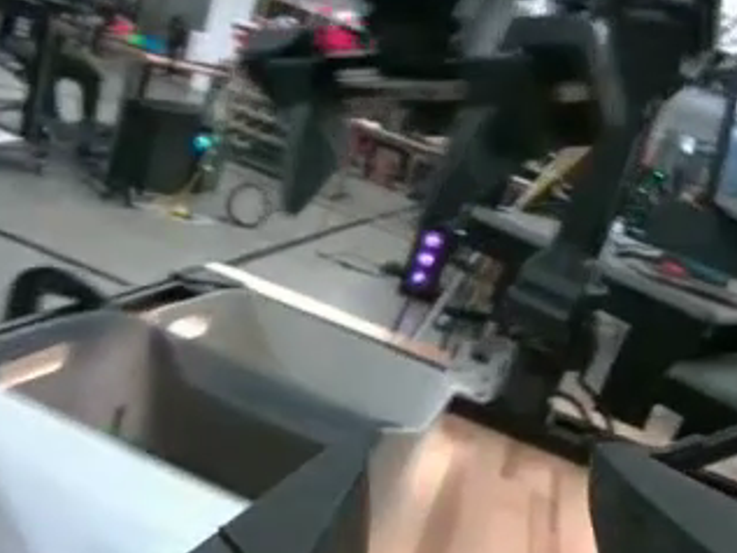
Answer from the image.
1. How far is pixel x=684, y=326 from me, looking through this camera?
Depth: 101.7 centimetres.
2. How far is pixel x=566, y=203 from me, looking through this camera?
Depth: 68.3 centimetres.
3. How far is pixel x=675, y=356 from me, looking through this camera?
Depth: 102.4 centimetres.
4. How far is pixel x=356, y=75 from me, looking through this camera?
Depth: 38.9 centimetres.
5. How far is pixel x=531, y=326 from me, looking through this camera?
Depth: 68.9 centimetres.
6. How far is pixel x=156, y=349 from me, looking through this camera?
Depth: 48.0 centimetres.
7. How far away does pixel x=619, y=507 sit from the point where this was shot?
Somewhere near 9.0 centimetres.
